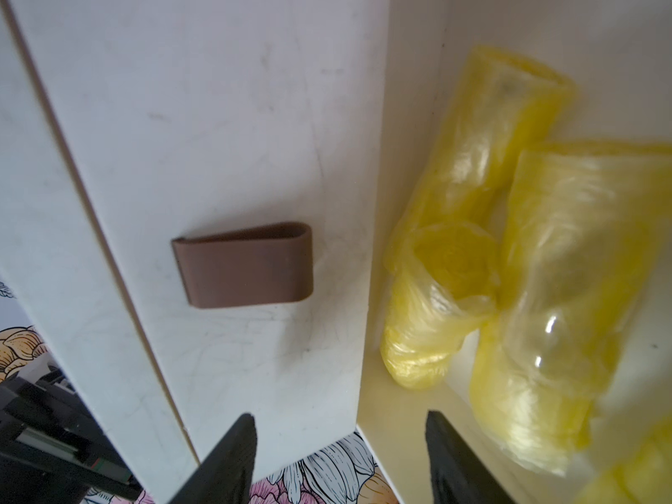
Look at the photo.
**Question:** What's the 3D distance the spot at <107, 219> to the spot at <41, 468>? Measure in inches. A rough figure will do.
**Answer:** 7

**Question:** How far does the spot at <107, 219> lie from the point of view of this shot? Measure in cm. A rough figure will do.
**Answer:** 7

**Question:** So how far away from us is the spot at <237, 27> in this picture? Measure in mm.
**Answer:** 62

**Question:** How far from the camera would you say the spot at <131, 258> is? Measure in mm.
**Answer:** 73

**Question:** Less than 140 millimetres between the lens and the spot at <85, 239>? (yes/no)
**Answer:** yes

